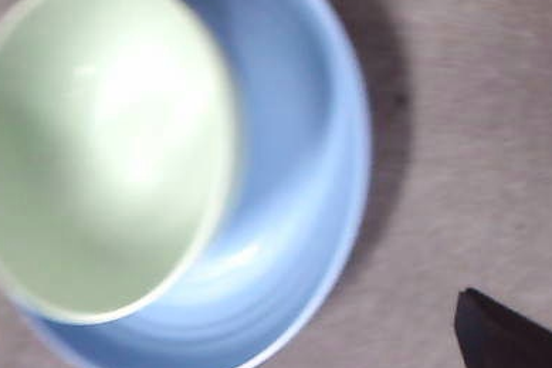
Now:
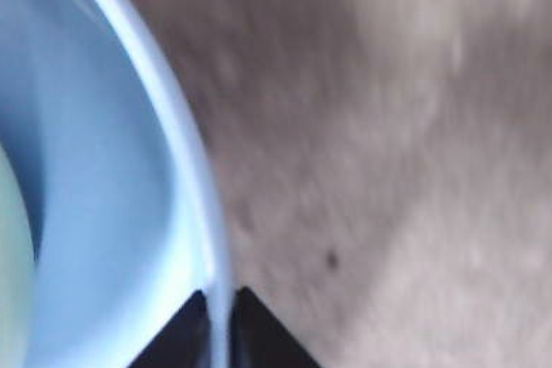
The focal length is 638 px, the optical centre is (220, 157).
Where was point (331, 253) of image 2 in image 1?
[399, 95]
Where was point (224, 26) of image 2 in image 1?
out of view
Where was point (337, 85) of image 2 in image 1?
out of view
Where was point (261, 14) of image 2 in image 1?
out of view
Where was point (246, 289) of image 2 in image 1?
on the gripper
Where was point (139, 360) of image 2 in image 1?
on the gripper
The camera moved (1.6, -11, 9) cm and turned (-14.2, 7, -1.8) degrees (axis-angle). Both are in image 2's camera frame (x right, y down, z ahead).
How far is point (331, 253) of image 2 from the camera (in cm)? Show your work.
Same point in image 1: (399, 95)
Lens distortion: small
Corrected for the turn = (399, 95) rotated by (14.2, -7, 1.8) degrees = (329, -63)
Parallax in y = -63 - 253 = -316 px
Pixels from centre = -63 - 157 = -220 px
Depth = (focal length * move down - pixels from centre * move ahead) / parallax = (638 * (-11) - (-220) * 9) / (-316) = (-7018 - (-1980)) / (-316) = -5038 / (-316) = 15.9 cm
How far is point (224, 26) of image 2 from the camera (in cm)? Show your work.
Same point in image 1: out of view, so can't triangulate
Depth by eye ~ 15.4 cm
